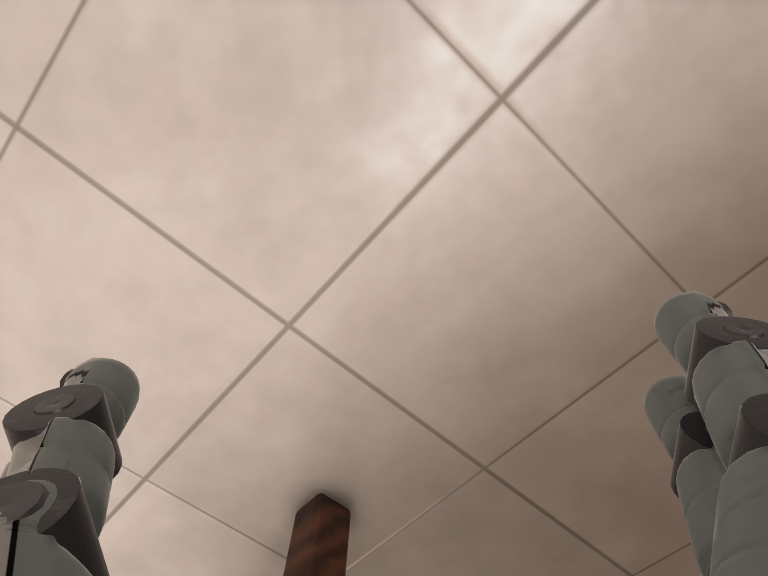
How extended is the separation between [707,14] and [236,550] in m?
0.79

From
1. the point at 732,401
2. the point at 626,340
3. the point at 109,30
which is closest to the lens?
the point at 732,401

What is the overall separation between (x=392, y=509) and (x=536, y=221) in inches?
16.15

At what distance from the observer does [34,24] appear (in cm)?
39.3

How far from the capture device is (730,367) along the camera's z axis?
84mm

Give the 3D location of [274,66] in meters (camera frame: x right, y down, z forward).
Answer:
(-0.091, -0.184, 0.404)

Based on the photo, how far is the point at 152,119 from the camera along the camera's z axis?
1.391 feet

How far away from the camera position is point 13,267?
48.7cm

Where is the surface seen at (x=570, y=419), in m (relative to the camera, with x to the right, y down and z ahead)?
(0.215, 0.152, 0.562)

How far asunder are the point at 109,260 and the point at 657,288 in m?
0.55

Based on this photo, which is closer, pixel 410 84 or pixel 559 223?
pixel 410 84

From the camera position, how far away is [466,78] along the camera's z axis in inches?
16.01

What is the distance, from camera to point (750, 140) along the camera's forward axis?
1.396 feet

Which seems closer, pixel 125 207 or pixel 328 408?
pixel 125 207

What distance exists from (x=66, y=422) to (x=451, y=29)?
1.295 ft

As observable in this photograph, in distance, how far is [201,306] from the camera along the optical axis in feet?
1.65

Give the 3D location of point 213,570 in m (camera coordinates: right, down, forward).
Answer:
(-0.240, 0.398, 0.686)

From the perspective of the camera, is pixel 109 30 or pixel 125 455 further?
pixel 125 455

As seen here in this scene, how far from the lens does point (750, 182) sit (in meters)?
0.44

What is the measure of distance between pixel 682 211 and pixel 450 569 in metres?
0.55

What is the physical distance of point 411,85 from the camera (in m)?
0.41

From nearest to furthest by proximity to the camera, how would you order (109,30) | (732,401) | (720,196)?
(732,401)
(109,30)
(720,196)

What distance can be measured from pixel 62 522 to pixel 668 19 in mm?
485
